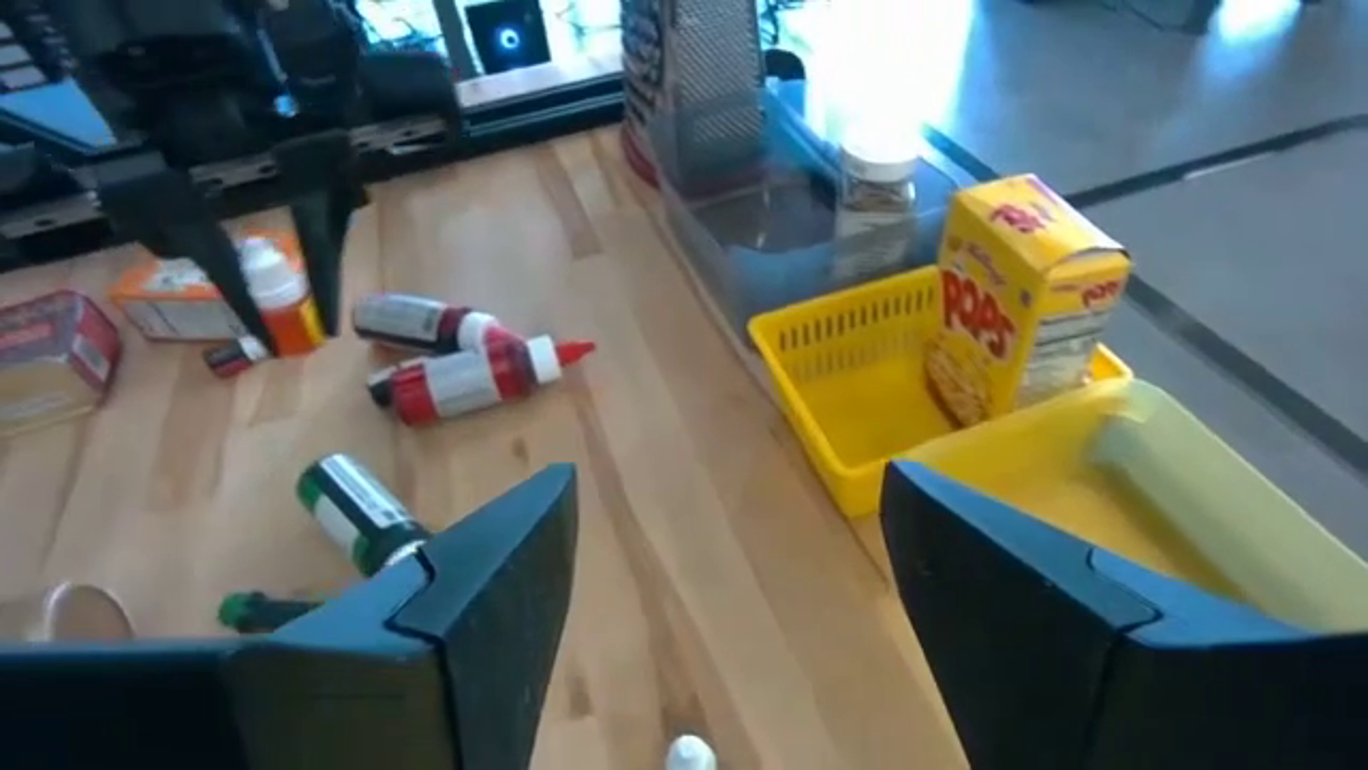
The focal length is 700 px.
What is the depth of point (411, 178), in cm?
63.5
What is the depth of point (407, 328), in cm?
43.9
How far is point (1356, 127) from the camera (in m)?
2.083
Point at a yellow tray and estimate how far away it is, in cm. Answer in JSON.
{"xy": [838, 343], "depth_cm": 39.4}
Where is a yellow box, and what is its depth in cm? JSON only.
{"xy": [1033, 266], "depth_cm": 27.8}
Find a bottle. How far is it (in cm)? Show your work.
Pixel: (467, 381)
Edge pixels: (394, 399), (592, 347)
Apparent size = √((592 − 394)² + (399 − 347)²) = 205 px
Actual size ≈ 11.8 cm
Depth = focal length × actual size / apparent size = 700 × 11.8 / 205 = 40.3 cm
